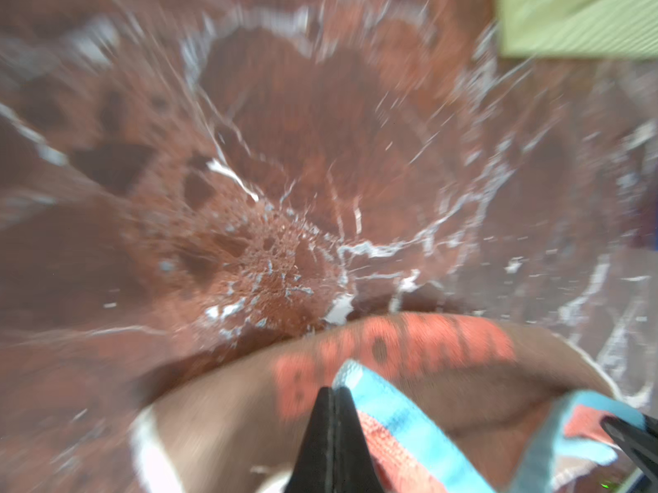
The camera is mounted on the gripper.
**Compute the depth of the spot at pixel (43, 409) in camera coordinates.**
12.2 cm

**Is the separation between the spot at pixel (193, 233) and the camera under 7 cm? Write 1 for yes and 0 for no.**
0

**quick check: the spot at pixel (364, 114) or the spot at pixel (201, 157) closer to cam?**
The spot at pixel (201, 157)

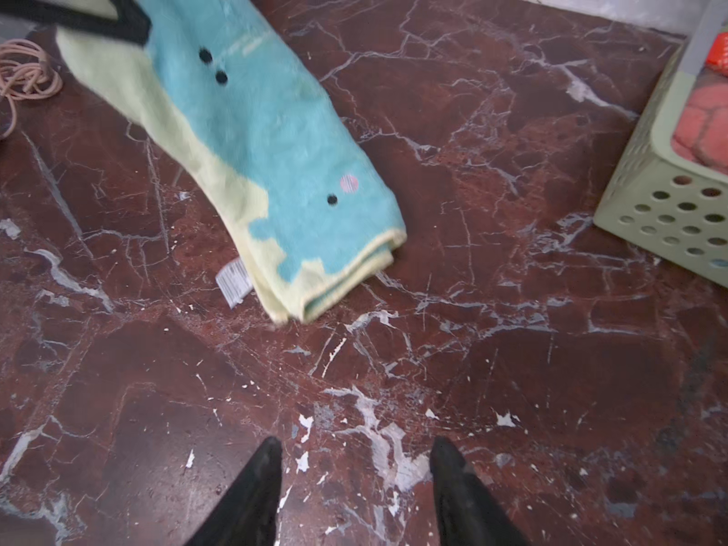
**Compute the depth of the spot at pixel (583, 66) in camera coordinates.**
31.4 cm

**Is the separation between the spot at pixel (551, 331) and the camera under 10 cm? Write 1 for yes and 0 for no.**
0

**quick check: the spot at pixel (505, 93) or the spot at pixel (160, 411) closer to cam?**
The spot at pixel (160, 411)

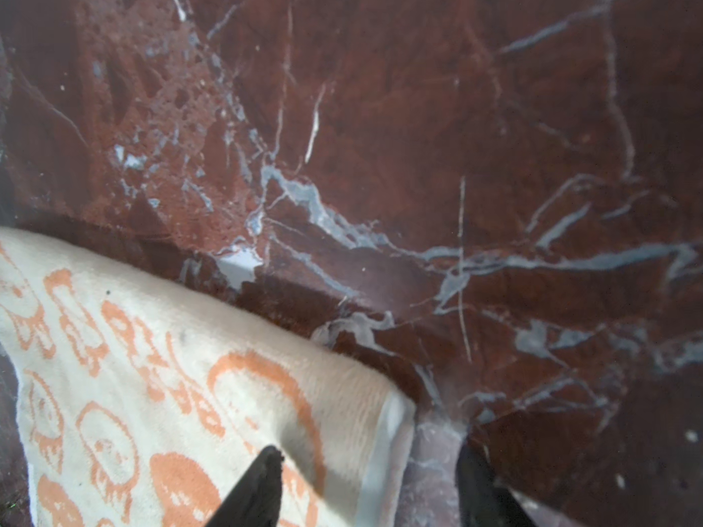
**Compute the depth of the spot at pixel (298, 477) in camera coordinates.**
10.6 cm

**Is the separation between the spot at pixel (258, 143) and the camera under 8 cm? Write 1 for yes and 0 for no.**
0

**quick check: the spot at pixel (69, 283) or the spot at pixel (545, 444) closer to cam?**
The spot at pixel (545, 444)

